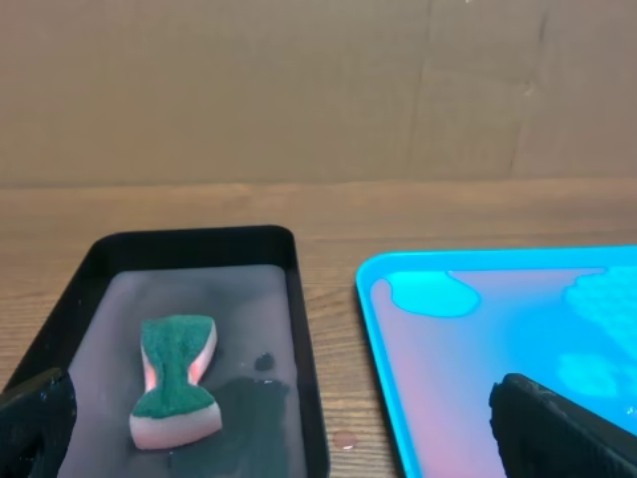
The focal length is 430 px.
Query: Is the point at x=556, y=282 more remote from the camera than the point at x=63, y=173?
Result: No.
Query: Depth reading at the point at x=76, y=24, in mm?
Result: 507 millimeters.
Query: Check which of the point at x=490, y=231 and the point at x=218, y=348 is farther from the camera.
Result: The point at x=490, y=231.
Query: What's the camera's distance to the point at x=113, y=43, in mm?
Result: 520 millimeters.
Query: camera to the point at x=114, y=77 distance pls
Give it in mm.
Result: 540 millimeters.
